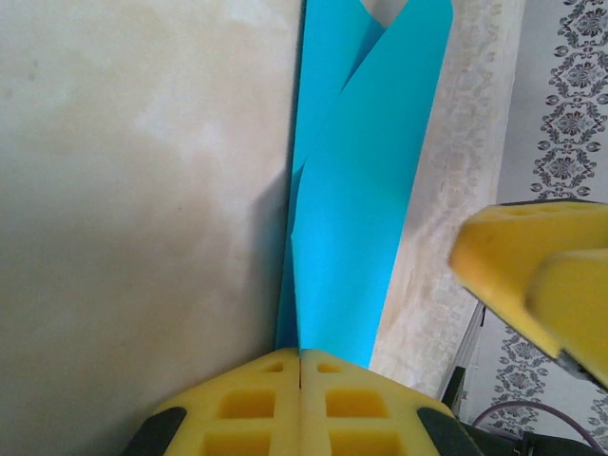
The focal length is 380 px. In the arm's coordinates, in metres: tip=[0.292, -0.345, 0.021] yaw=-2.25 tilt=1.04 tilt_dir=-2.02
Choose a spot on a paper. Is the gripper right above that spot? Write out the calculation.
Paper: at (368, 78)
Where the gripper would land: (275, 357)
Error right in the image ≈ 0.036 m
Error up in the image ≈ 0.073 m
Image right, in the arm's axes = (cos(yaw), sin(yaw)) = (cos(-2.25), sin(-2.25)) = (-0.628, -0.778)
Image up, in the arm's axes = (-sin(yaw), cos(yaw)) = (0.778, -0.628)
Move = error right × image right + error up × image up = 0.036 × (-0.628, -0.778) + 0.073 × (0.778, -0.628) = (0.034, -0.074) m
Goal = tip + move = (0.292, -0.345) + (0.034, -0.074) = (0.326, -0.419) m
Length of the move = √(0.034² + (-0.074)²) = 0.081 m
Lined up (within 0.02 m)? 0.081 ≥ 0.02, so no
